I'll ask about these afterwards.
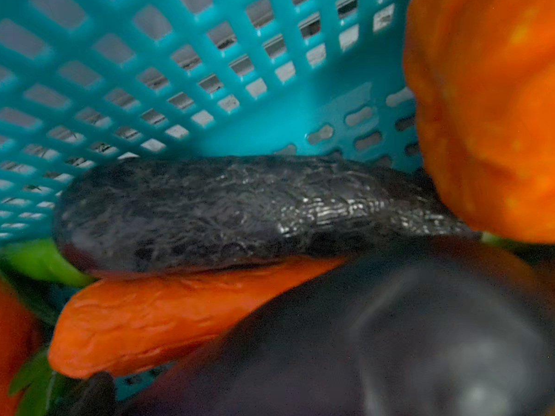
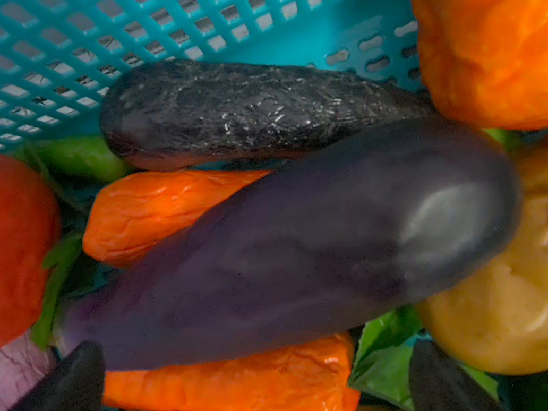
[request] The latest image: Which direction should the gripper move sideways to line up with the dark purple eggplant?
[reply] right
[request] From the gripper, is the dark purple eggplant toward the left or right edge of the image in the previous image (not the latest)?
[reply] left
